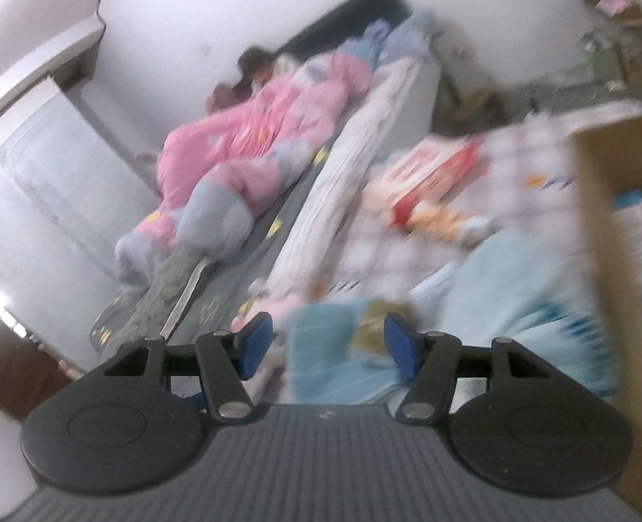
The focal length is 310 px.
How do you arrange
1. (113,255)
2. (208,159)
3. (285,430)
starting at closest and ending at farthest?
(285,430)
(208,159)
(113,255)

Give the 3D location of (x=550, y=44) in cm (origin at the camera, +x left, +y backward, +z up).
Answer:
(-123.7, -102.9, 115.4)

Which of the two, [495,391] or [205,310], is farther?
[205,310]

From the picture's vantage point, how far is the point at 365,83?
38.99 inches

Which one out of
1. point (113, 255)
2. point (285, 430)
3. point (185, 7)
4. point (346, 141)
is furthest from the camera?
point (113, 255)

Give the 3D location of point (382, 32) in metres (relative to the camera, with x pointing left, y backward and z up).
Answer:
(-0.323, -1.316, 1.206)

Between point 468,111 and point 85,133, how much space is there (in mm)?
2989

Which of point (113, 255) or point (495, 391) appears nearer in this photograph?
point (495, 391)

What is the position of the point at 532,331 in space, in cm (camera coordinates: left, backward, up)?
(-14.0, -17.0, -4.9)

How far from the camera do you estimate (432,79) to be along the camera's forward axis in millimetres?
1216

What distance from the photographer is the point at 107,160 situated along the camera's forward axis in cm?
223.9

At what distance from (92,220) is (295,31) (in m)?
2.174

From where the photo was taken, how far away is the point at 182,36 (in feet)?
6.232

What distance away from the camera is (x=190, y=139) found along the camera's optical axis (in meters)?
1.029

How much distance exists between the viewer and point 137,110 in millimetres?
2831

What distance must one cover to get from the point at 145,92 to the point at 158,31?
0.829m

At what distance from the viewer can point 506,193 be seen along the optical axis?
38.7cm

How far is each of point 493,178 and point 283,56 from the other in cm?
183.5

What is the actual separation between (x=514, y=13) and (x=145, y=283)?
84.77 inches

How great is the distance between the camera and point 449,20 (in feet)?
4.033

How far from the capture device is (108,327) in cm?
122.3

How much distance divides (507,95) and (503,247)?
1677mm
